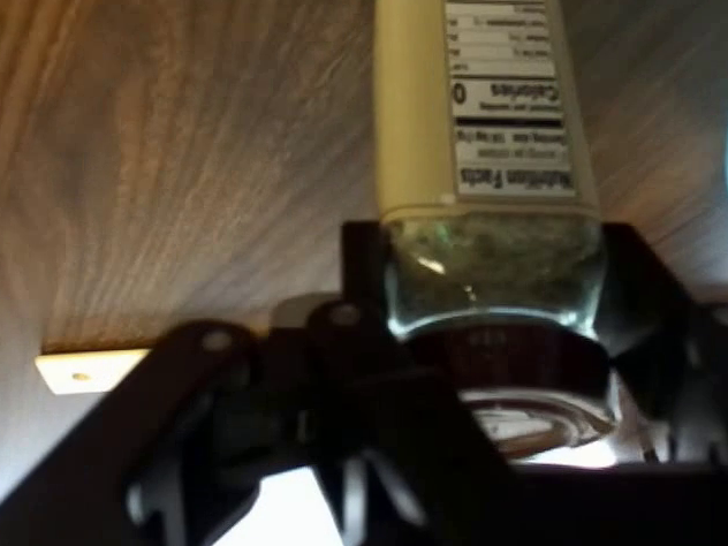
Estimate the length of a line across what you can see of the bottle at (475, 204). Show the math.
Actual size ≈ 3.9 cm
Opposite edges: (381, 214), (594, 193)
Size in pixels = √((594 - 381)² + (214 - 193)²) = 214 px
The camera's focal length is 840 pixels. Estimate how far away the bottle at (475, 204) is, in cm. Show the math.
Depth = focal length × actual size / size in pixels = 840 × 3.9 / 214 = 15.3 cm
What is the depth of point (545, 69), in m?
0.169
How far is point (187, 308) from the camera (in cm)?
32.3
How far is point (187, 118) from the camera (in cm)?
24.5
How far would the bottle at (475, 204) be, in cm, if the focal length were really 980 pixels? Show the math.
Depth = focal length × actual size / size in pixels = 980 × 3.9 / 214 = 17.9 cm
